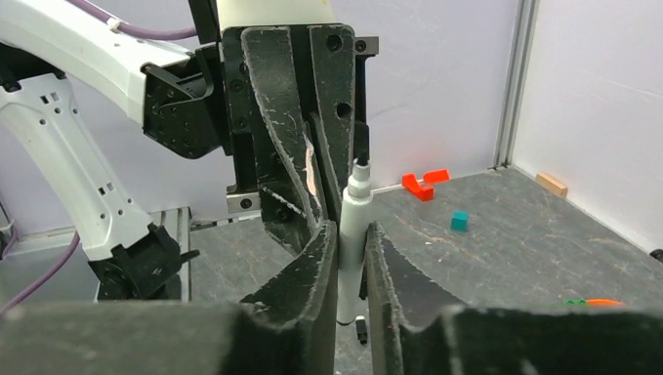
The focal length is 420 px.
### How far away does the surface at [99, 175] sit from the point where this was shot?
0.465 m.

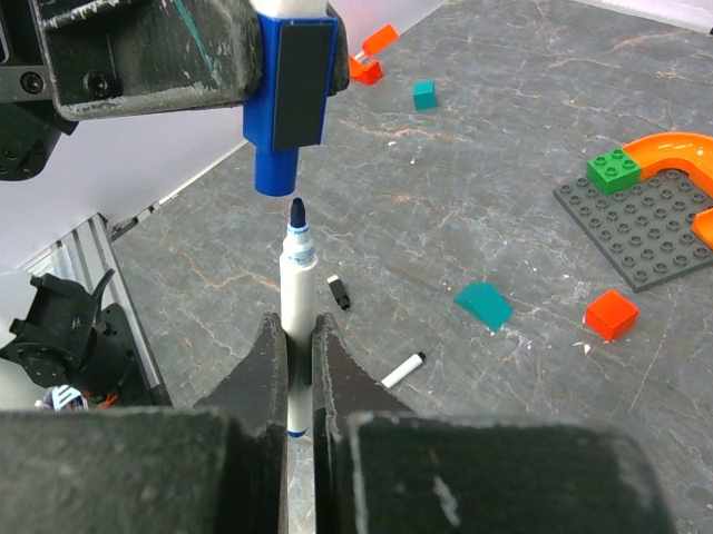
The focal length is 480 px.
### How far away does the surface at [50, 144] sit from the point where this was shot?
0.229 m.

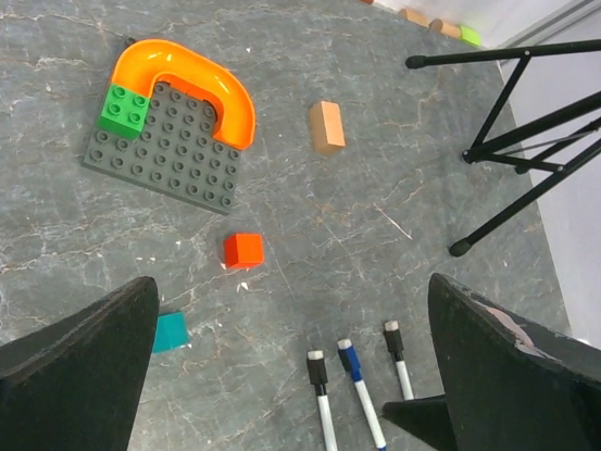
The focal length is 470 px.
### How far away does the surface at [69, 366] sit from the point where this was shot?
0.090 m.

